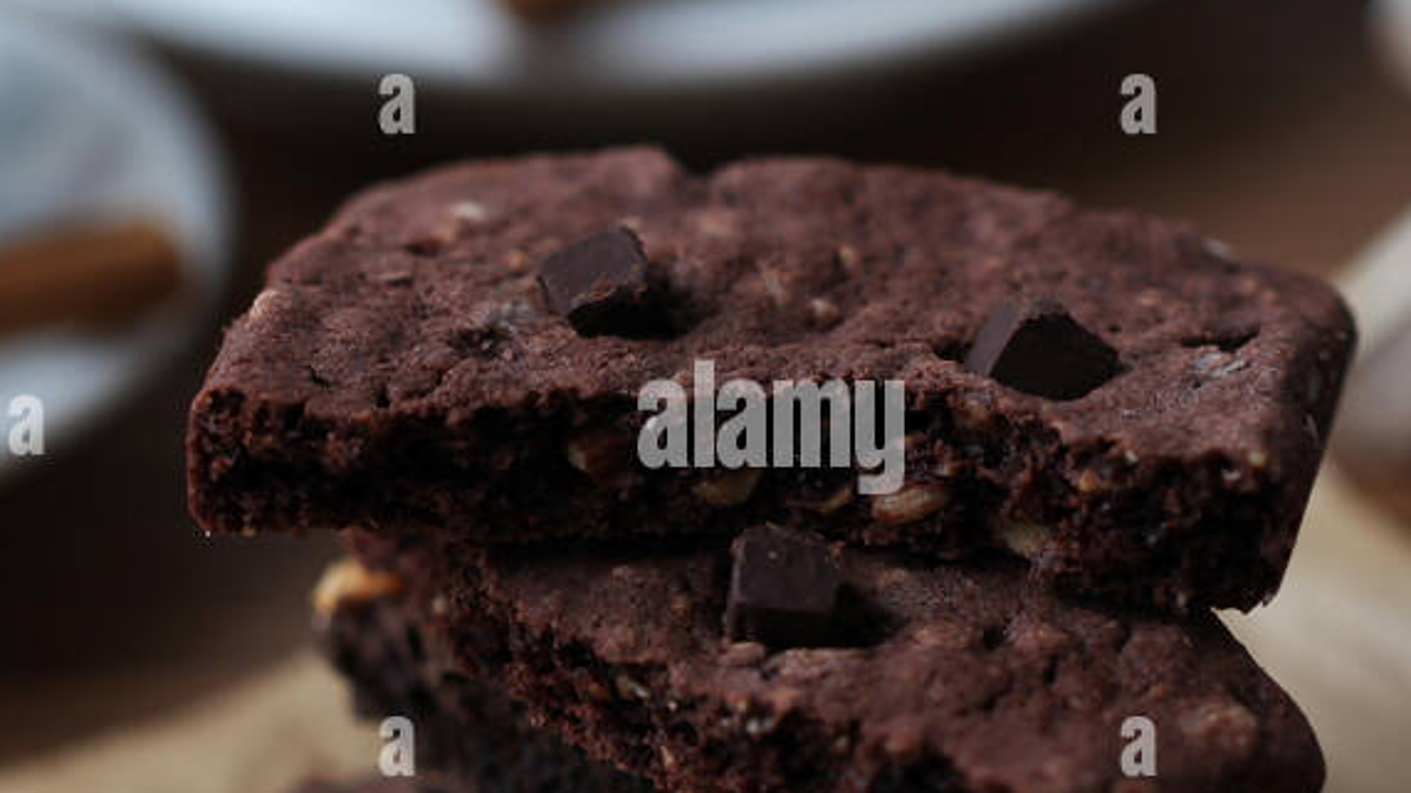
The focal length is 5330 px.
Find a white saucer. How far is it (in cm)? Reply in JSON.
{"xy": [656, 35], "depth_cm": 56.5}
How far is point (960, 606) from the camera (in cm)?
43.4
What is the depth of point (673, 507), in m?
0.438
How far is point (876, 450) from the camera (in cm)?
43.7
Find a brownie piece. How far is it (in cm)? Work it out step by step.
Location: (779, 285)
Endpoints: (228, 344), (1338, 391)
Size in pixels = sqrt((1338 - 228)^2 + (391 - 344)^2) = 1111 px
Physical size ≈ 9.1 cm
Distance from the camera = focal length * physical size / size in pixels = 5330 * 9.1 / 1111 = 43.7 cm
